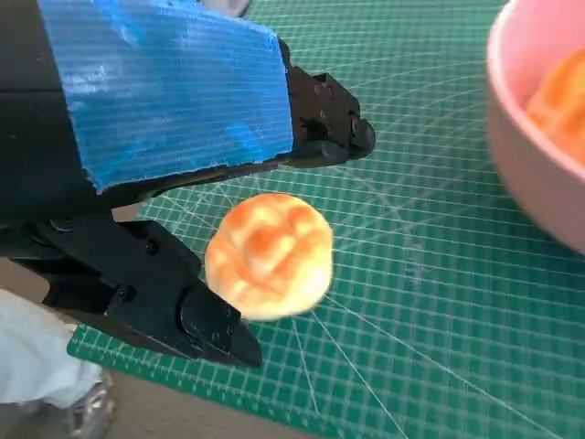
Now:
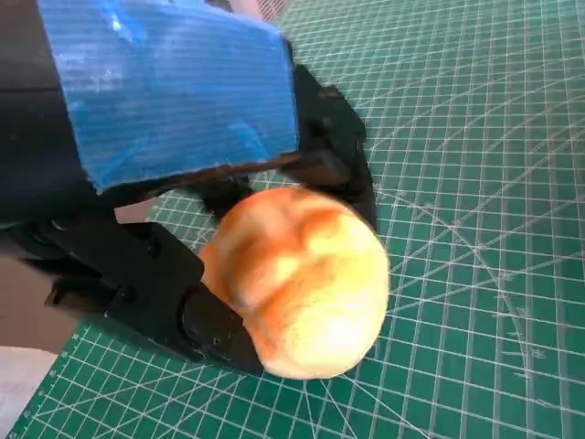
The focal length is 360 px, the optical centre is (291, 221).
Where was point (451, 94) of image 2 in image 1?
[387, 96]
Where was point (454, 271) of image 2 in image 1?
[380, 222]
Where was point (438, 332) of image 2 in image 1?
[368, 260]
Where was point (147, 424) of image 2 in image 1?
hidden
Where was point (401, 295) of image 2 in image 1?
[348, 238]
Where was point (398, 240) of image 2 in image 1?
[345, 202]
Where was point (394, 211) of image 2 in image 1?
[343, 182]
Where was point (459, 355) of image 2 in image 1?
[379, 272]
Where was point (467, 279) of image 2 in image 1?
[387, 227]
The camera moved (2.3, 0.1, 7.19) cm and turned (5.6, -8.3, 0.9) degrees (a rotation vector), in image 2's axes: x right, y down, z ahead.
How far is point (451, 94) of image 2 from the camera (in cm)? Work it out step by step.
Same point in image 1: (387, 96)
Lens distortion: small
Without the rotation = (387, 96) rotated by (-5.6, 8.3, -0.9) degrees = (440, 127)
Parallax in y = 127 - 94 = 33 px
Pixels from centre = 127 - 221 = -94 px
Depth = (focal length · move down - pixels from centre · move ahead) / parallax = (360 · 0.1 - (-94) · 7.19) / 33 = (36 - (-675.86)) / 33 = 711.86 / 33 = 21.6 cm
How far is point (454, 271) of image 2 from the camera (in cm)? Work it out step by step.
Same point in image 1: (380, 222)
Lens distortion: small
Without the rotation = (380, 222) rotated by (-5.6, 8.3, -0.9) degrees = (439, 256)
Parallax in x = 439 - 454 = -15 px
Pixels from centre = 439 - 291 = 148 px
Depth = (focal length · move right - pixels from centre · move ahead) / parallax = (360 · 2.3 - 148 · 7.19) / (-15) = (828 - 1064.12) / (-15) = -236.12 / (-15) = 15.7 cm
